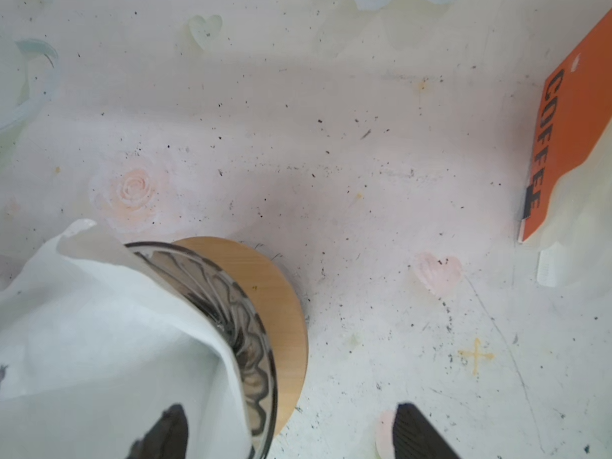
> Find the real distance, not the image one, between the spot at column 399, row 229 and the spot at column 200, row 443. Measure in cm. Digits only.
21.5
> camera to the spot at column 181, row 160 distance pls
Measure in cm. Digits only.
31.3
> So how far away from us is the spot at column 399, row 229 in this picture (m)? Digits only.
0.285
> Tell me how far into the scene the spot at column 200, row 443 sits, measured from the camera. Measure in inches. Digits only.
4.7
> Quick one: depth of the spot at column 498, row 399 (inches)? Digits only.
10.6
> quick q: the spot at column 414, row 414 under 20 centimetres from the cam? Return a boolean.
True
